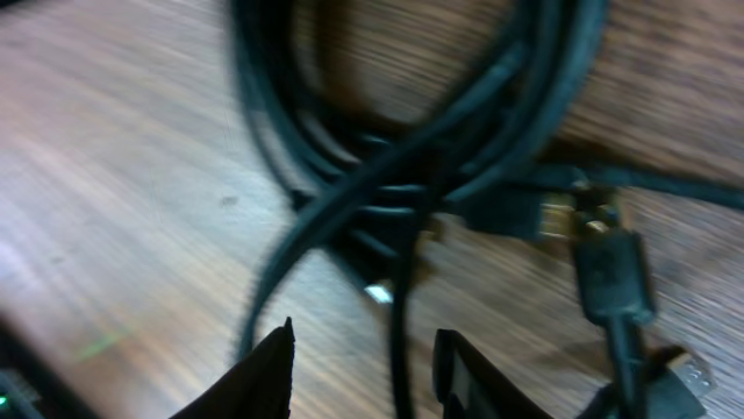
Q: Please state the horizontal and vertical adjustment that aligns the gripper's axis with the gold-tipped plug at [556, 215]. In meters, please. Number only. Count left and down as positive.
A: [-0.049, -0.029]
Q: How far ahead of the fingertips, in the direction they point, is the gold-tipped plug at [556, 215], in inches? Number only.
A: 0.7
